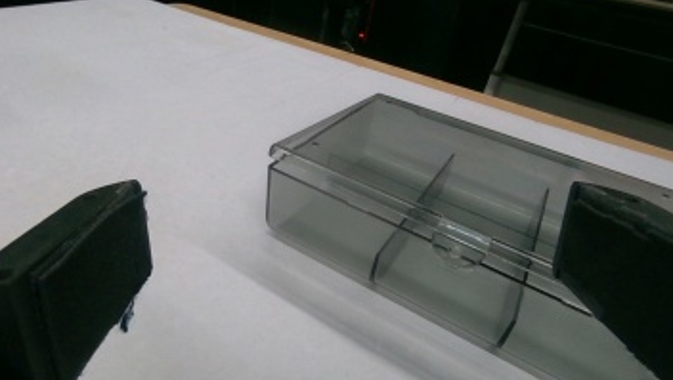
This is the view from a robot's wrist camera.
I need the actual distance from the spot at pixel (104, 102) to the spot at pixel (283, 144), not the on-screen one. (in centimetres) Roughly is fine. 20 centimetres
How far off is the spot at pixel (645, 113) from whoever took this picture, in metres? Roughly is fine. 1.43 metres
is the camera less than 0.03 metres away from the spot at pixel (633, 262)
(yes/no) no
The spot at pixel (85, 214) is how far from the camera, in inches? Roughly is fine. 3 inches
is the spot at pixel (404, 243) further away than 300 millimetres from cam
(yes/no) no
